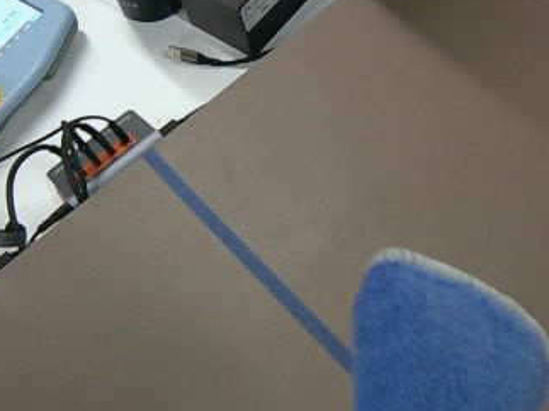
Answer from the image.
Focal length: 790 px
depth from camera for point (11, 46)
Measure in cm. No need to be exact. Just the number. 74
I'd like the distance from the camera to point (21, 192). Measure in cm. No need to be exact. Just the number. 69
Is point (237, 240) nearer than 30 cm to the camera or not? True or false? False.
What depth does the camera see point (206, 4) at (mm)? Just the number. 699
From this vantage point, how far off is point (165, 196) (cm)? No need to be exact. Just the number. 55
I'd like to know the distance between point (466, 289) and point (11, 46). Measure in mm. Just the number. 647
